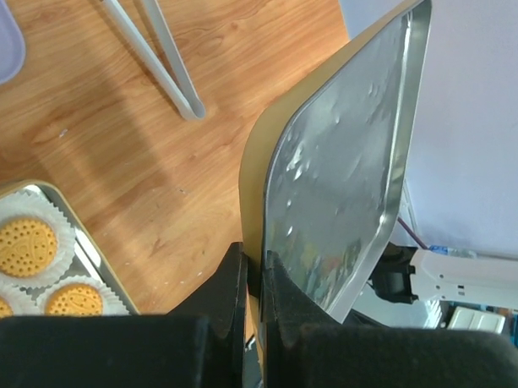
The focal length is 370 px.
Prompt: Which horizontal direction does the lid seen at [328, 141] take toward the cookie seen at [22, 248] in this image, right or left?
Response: Left.

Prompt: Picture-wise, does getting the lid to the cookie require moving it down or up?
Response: Down.

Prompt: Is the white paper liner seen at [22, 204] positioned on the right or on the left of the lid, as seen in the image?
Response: Left.

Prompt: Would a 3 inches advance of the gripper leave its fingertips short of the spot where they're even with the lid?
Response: Nope.

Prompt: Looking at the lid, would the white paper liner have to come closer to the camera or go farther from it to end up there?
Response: Closer.

